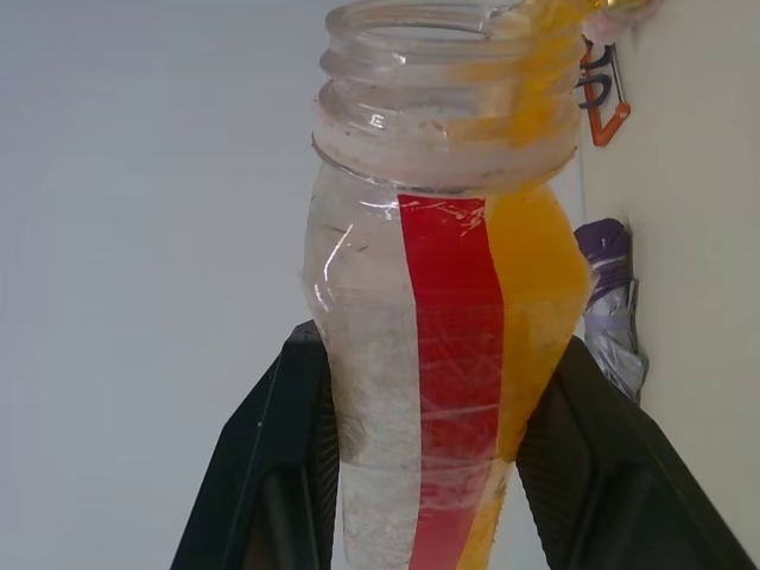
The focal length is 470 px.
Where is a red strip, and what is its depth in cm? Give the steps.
Pixel: (455, 282)
Edges: (419, 383), (500, 381)
Span in pixels = sqrt((500 - 419)**2 + (383 - 381)**2) = 81 px
True span ~ 1.1 cm
Distance = focal length * true span / span in pixels = 470 * 1.1 / 81 = 6.4 cm
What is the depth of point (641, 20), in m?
0.48
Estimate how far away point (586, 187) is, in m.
0.62
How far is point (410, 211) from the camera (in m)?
0.06
